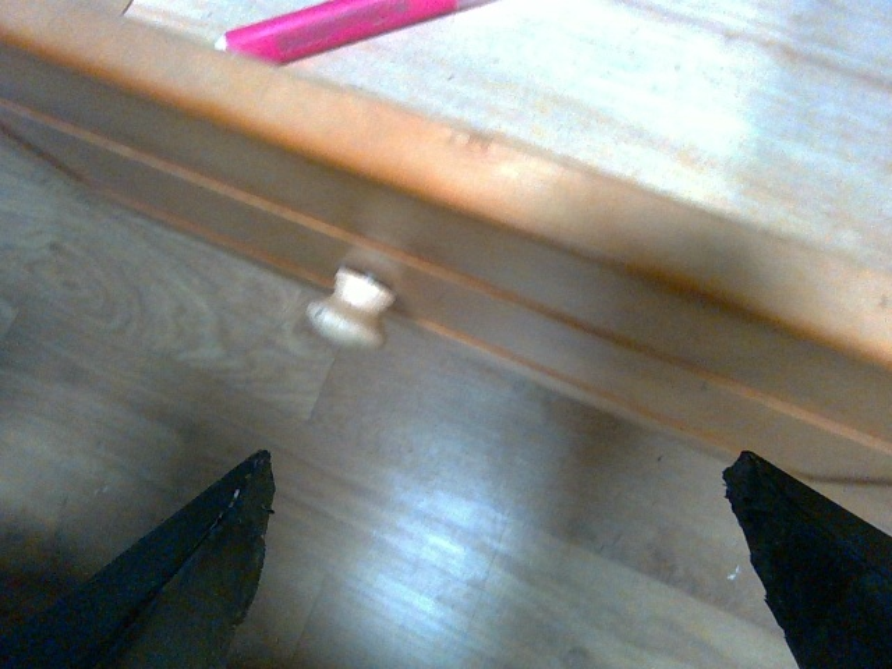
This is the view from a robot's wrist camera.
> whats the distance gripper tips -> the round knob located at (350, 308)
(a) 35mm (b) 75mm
(b) 75mm
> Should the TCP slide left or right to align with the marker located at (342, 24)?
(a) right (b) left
(b) left
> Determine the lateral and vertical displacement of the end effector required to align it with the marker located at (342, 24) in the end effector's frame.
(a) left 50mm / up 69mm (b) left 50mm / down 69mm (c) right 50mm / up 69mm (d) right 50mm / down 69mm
(a) left 50mm / up 69mm
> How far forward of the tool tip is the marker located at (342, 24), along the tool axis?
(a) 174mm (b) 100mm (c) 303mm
(a) 174mm
